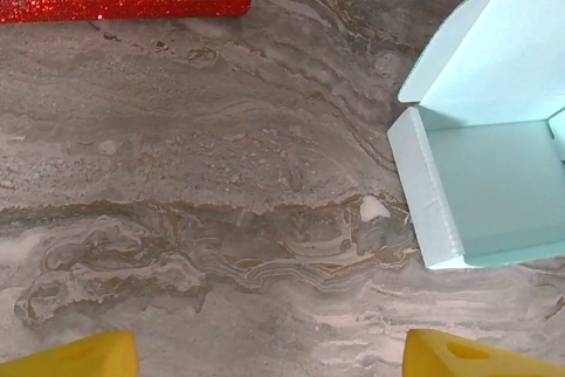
Is the box seen at (512, 172) to the right or left of the gripper in the image?
Options: right | left
Answer: right
Does pushing the gripper 10 centimeters ahead make its fingertips undershoot the box seen at (512, 172)?
Options: Yes | No
Answer: Yes
Does the lid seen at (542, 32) lie within 10 centimeters of the gripper's fingertips in a direct line?
Options: Yes | No
Answer: No
Toward the box seen at (512, 172), does the lid need to move up or down in the image?
Options: up | down
Answer: down
